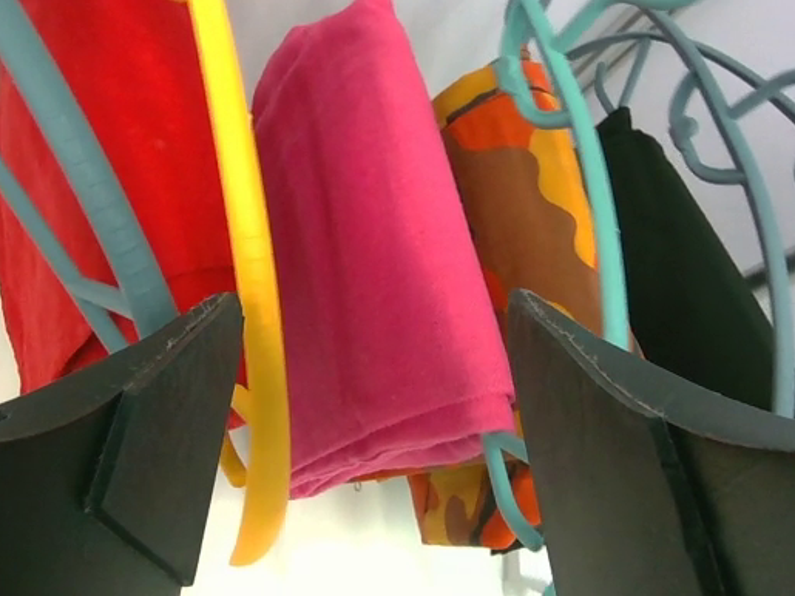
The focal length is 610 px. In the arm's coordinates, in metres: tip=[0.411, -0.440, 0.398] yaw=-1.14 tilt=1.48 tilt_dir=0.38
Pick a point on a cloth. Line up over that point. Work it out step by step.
Cloth: pixel (399, 374)
Spot straight below the gripper: (125, 518)
Error right in the image ≈ 0.067 m
Error up in the image ≈ 0.029 m
Image right, in the arm's axes = (cos(yaw), sin(yaw)) = (cos(-1.14), sin(-1.14)) = (0.418, -0.909)
Image up, in the arm's axes = (-sin(yaw), cos(yaw)) = (0.909, 0.418)
Move = error right · image right + error up · image up = 0.067 · (0.418, -0.909) + 0.029 · (0.909, 0.418) = (0.054, -0.049) m
New position = tip + move = (0.411, -0.440) + (0.054, -0.049) = (0.465, -0.489) m
Distance to move = √(0.054² + (-0.049)²) = 0.073 m
Lined up to begin with (within 0.02 m)? 0.073 ≥ 0.02, so no
